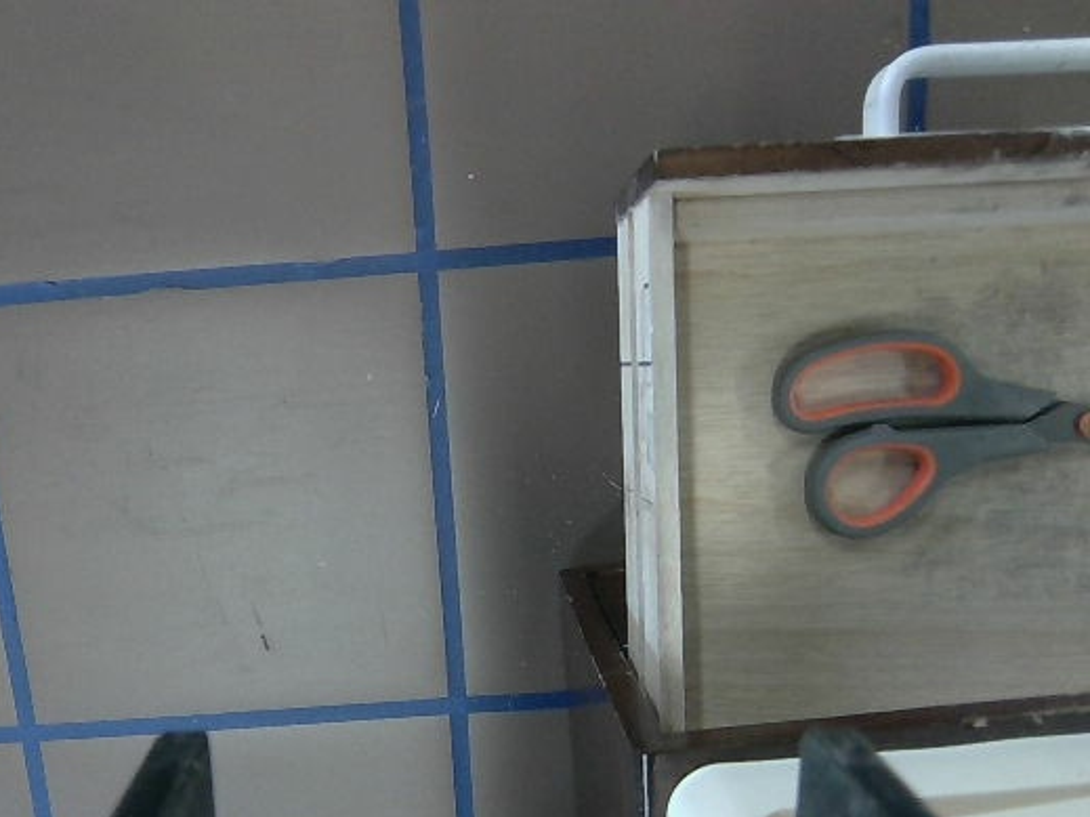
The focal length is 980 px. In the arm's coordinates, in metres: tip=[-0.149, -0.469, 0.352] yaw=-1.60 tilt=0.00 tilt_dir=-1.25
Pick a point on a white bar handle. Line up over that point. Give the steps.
White bar handle: pixel (1040, 53)
Going straight down, the gripper lands at: (470, 437)
Error right in the image ~ 0.194 m
Error up in the image ~ 0.149 m
Image right, in the arm's axes = (cos(yaw), sin(yaw)) = (cos(-1.60), sin(-1.60)) = (-0.029, -1.000)
Image up, in the arm's axes = (-sin(yaw), cos(yaw)) = (1.000, -0.029)
Move = error right * image right + error up * image up = 0.194 * (-0.029, -1.000) + 0.149 * (1.000, -0.029) = (0.143, -0.198) m
Goal = tip + move = (-0.149, -0.469) + (0.143, -0.198) = (-0.006, -0.667) m
Distance to move = sqrt(0.143**2 + (-0.198)**2) = 0.244 m
Lined up before the move (within 0.02 m)? 0.244 >= 0.02, so no
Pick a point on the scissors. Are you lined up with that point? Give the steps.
Scissors: pixel (910, 414)
Going straight down, the gripper lands at: (470, 437)
Error right in the image ~ 0.163 m
Error up in the image ~ 0.025 m
Image right, in the arm's axes = (cos(yaw), sin(yaw)) = (cos(-1.60), sin(-1.60)) = (-0.029, -1.000)
Image up, in the arm's axes = (-sin(yaw), cos(yaw)) = (1.000, -0.029)
Move = error right * image right + error up * image up = 0.163 * (-0.029, -1.000) + 0.025 * (1.000, -0.029) = (0.020, -0.164) m
Goal = tip + move = (-0.149, -0.469) + (0.020, -0.164) = (-0.129, -0.633) m
Distance to move = sqrt(0.020**2 + (-0.164)**2) = 0.165 m
Lined up (within 0.02 m)? 0.165 >= 0.02, so no
